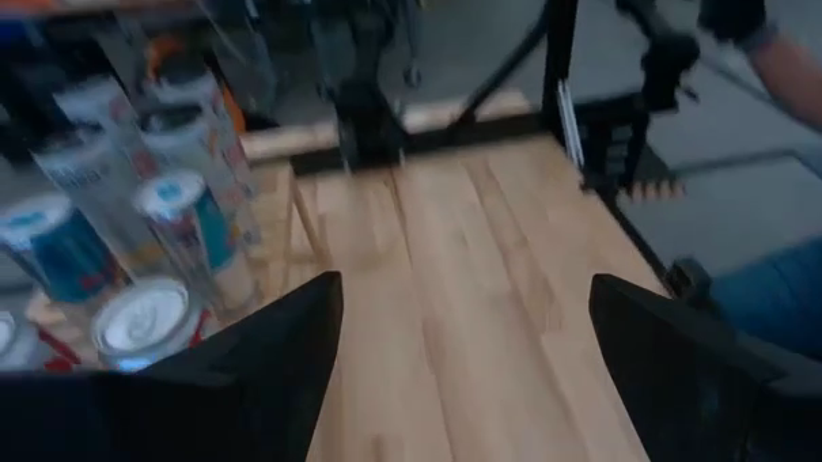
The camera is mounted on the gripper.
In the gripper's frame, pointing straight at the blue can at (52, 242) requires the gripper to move down.
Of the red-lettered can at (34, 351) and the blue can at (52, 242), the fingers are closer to the red-lettered can.
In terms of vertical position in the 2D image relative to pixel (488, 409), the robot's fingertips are further up.
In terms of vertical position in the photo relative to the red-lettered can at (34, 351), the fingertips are further up.
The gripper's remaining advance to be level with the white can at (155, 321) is 12.5 centimetres.
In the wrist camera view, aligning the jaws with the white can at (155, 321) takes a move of 17.7 centimetres left and 8.8 centimetres down.
